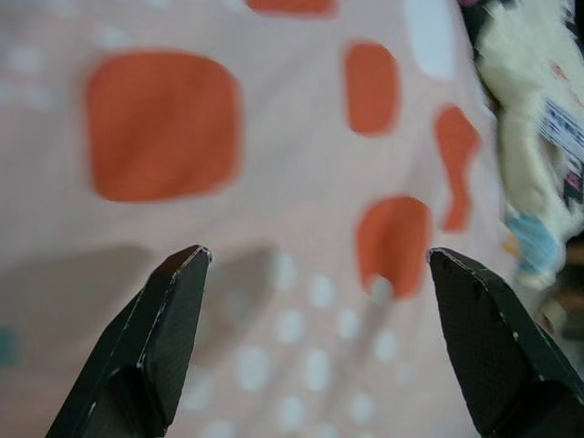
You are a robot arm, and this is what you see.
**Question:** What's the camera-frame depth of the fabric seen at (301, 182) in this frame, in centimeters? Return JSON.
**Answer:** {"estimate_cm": 15.7}

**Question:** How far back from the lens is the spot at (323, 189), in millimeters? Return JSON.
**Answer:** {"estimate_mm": 163}

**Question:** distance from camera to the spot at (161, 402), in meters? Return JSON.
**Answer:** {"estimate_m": 0.073}

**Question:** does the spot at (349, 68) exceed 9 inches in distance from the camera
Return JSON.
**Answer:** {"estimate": false}

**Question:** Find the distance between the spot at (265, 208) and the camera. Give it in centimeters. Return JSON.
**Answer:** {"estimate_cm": 14.9}

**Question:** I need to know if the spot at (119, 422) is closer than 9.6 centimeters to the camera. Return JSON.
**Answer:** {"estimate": true}

